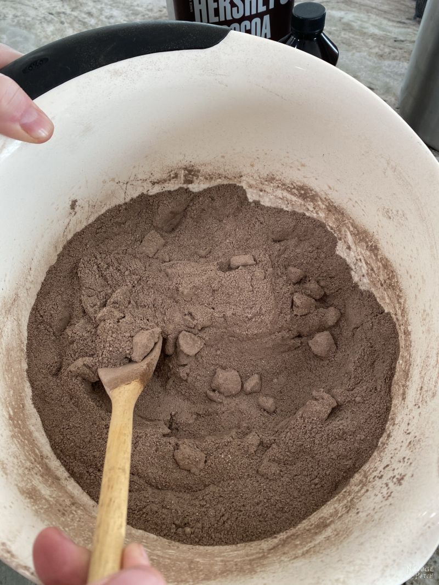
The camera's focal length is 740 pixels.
Input: Is the camera more than 90 cm away from the wooden spoon handle at pixel (113,486)? Yes or no?
Output: No.
Input: How far is the spot at (55,380) from me, looking through this camera (cm)? Number only.
Output: 45.4
Input: What is the depth value of the spot at (114,78) (cm)? Number only.
Output: 47.6
Input: I want to know how far the spot at (320,334) is from the camera. [cm] Number only.
Output: 47.6
Input: How much is the distance from the spot at (372,163) to the wooden spoon handle at pixel (113,486) (cm)? Number only.
Output: 25.5
